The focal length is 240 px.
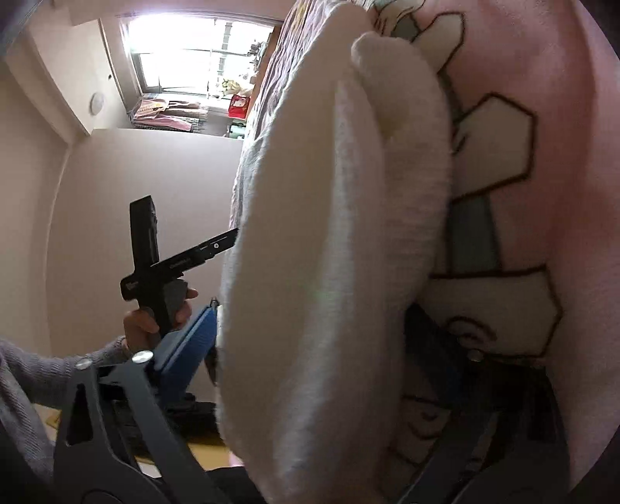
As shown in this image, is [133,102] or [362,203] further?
[133,102]

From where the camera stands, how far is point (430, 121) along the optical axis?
0.077 meters

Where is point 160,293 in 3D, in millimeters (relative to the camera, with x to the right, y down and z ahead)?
(-169, 57, 225)

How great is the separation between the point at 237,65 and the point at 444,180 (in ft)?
10.400

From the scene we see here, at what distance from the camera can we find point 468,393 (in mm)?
51

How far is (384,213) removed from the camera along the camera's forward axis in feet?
0.272

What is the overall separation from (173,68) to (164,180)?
1675 millimetres

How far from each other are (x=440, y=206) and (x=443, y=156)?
0.78 inches

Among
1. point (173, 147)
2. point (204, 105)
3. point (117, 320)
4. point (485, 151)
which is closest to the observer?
point (485, 151)

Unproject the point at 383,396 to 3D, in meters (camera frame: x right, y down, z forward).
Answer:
(0.029, 0.062, 0.079)

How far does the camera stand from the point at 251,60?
198.7 cm

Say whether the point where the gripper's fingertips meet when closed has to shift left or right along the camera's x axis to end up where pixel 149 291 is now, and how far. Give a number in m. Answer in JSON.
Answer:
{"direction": "left", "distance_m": 0.184}

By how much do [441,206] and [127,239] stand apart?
245.0 centimetres

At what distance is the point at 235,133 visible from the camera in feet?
9.103

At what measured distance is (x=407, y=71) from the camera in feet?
0.251

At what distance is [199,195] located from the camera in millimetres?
2129

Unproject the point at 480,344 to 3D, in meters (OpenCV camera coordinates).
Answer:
(0.057, 0.035, 0.060)

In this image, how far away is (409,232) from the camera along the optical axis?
0.270 feet

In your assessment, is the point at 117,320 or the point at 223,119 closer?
the point at 117,320

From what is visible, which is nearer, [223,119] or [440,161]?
[440,161]

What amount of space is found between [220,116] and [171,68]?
3.427ft

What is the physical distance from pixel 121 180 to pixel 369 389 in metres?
2.673

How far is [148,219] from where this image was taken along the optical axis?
0.235m

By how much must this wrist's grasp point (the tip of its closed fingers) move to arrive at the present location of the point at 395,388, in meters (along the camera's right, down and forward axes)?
(0.034, 0.024, -0.048)

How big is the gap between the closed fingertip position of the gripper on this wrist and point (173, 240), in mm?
2257

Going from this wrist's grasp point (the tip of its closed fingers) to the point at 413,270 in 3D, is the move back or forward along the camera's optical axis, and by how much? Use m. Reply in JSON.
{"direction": "back", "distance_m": 0.045}

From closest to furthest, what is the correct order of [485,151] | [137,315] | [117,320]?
[485,151] → [137,315] → [117,320]
